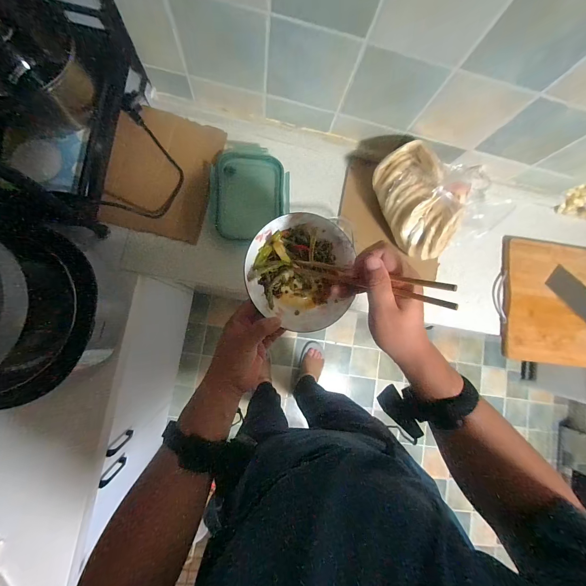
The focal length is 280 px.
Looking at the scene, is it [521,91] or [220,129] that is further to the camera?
[220,129]

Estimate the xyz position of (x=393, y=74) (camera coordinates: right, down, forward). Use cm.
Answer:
(17.2, -37.5, 47.7)

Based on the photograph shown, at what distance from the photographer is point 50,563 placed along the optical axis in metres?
0.51

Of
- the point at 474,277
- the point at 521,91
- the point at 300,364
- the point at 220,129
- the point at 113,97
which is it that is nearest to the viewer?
the point at 521,91

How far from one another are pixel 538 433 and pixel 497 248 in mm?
1428

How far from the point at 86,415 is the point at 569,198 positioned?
122.4 cm

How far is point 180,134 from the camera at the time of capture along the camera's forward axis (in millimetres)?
612

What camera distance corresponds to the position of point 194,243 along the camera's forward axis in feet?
2.01

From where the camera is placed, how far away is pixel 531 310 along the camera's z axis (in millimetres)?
687

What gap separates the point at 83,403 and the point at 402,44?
32.85 inches

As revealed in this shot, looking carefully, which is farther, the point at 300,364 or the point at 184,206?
the point at 300,364

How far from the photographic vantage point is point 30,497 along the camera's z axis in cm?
53.5

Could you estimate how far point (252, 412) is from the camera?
1087mm

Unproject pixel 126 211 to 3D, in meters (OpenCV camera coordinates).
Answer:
(-0.335, -0.165, 0.561)

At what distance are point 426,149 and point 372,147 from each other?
0.12m

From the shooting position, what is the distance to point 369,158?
654 mm

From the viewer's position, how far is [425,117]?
546 millimetres

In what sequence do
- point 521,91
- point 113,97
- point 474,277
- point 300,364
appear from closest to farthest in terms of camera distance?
point 521,91 → point 113,97 → point 474,277 → point 300,364

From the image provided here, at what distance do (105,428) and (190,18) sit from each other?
0.74 m

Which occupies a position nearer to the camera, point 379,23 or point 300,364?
point 379,23

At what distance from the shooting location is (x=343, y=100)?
538 mm

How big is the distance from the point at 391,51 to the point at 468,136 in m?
0.25

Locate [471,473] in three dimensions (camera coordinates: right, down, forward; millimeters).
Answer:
(223, 226, 347)
